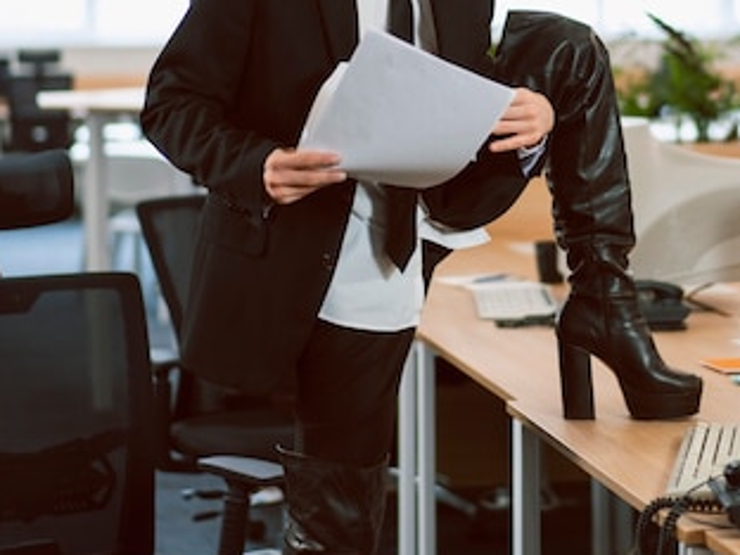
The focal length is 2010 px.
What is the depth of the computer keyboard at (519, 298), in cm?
465.6
